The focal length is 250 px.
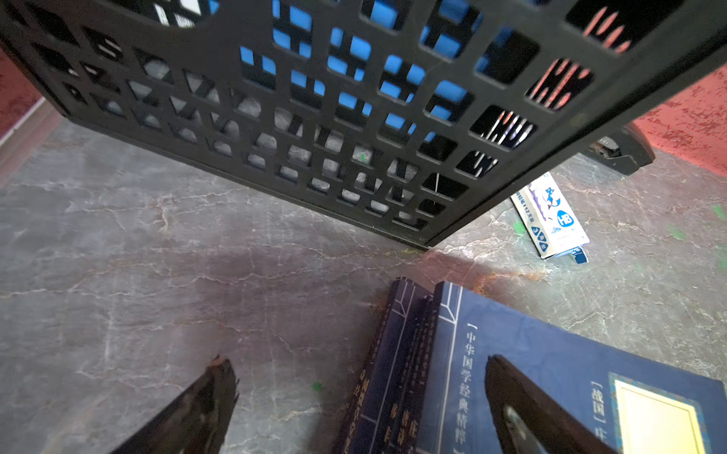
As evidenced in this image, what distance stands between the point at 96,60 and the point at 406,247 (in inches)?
7.86

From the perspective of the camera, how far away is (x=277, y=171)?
0.160 meters

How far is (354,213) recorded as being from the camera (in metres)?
0.178

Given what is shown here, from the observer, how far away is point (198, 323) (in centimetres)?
14.1

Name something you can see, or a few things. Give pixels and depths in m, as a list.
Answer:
- pencil box [550, 216]: 0.236 m

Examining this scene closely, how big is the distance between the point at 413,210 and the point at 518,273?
0.127m

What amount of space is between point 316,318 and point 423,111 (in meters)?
0.124

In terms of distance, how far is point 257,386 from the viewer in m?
0.137

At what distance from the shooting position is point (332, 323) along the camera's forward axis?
0.160m

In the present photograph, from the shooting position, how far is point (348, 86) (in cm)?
10.1

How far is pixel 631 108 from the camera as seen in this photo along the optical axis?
0.269 ft

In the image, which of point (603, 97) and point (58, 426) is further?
point (58, 426)

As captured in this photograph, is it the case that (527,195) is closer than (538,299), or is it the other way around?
(538,299)

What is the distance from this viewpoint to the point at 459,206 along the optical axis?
0.146 m

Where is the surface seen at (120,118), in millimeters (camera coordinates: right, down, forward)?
(-145, -60, 153)

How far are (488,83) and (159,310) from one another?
18.5 cm

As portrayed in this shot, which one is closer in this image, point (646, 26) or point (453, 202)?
point (646, 26)

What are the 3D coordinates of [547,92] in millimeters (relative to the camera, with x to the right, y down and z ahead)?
(68, -45, 93)
